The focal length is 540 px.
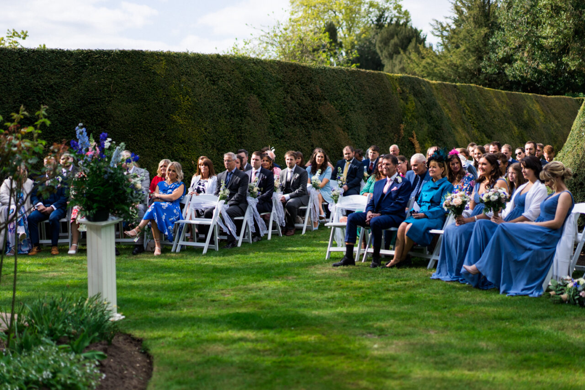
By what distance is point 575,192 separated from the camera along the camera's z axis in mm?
8648

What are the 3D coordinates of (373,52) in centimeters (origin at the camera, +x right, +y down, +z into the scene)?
(723, -1267, 4812)

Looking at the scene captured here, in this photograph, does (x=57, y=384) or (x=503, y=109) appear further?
(x=503, y=109)

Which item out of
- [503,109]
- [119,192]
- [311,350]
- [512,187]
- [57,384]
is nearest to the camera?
[57,384]

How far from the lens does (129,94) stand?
482 inches

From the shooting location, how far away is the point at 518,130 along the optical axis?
2811 cm

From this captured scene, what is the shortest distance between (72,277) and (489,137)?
895 inches

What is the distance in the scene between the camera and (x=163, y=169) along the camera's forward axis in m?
10.2

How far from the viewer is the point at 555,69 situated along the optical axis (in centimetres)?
3206

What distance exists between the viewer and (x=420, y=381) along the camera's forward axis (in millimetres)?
3625

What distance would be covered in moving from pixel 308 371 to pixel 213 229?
22.1ft

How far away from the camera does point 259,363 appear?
156 inches

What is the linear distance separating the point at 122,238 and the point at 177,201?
4.53 ft

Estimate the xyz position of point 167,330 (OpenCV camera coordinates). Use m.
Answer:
(-1.10, 1.20, 4.77)

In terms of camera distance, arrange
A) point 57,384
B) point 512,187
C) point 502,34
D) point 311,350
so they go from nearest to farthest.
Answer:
point 57,384
point 311,350
point 512,187
point 502,34

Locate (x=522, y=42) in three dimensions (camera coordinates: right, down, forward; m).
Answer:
(13.99, -9.25, 32.81)

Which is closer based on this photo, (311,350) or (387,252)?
(311,350)

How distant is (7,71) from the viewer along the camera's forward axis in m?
11.0

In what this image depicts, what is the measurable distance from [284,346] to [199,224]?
6117mm

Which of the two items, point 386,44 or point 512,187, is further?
point 386,44

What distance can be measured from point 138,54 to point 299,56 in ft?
65.9

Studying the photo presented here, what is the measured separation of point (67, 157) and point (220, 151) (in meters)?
9.45

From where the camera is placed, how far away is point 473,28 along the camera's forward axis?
36.6 metres
